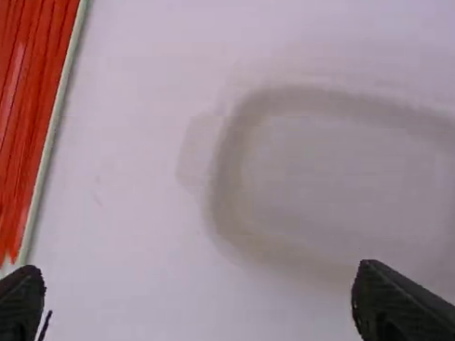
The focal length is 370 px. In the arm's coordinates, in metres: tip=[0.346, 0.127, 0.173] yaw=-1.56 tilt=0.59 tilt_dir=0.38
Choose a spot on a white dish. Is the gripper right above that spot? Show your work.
White dish: at (345, 182)
Where the gripper would land: (261, 216)
Gap right in the image ≈ 0.065 m
Gap up in the image ≈ 0.026 m
Image right, in the arm's axes = (cos(yaw), sin(yaw)) = (cos(-1.56), sin(-1.56)) = (0.011, -1.000)
Image up, in the arm's axes = (-sin(yaw), cos(yaw)) = (1.000, 0.011)
Move = gap right × image right + gap up × image up = 0.065 × (0.011, -1.000) + 0.026 × (1.000, 0.011) = (0.027, -0.065) m
New position = tip + move = (0.346, 0.127) + (0.027, -0.065) = (0.373, 0.062) m
Distance to move = √(0.027² + (-0.065)²) = 0.070 m
Lined up (within 0.02 m)? 0.070 ≥ 0.02, so no
